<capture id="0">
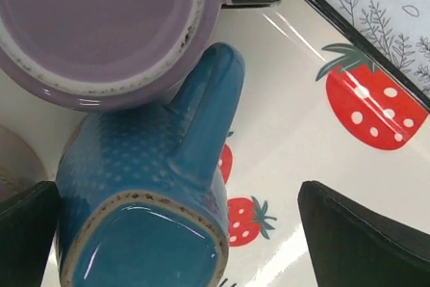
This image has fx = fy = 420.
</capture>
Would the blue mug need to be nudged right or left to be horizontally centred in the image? right
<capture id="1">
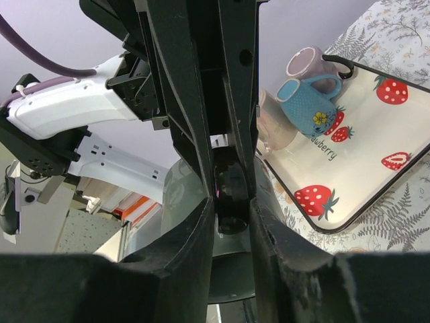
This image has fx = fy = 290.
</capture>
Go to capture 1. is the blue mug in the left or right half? right
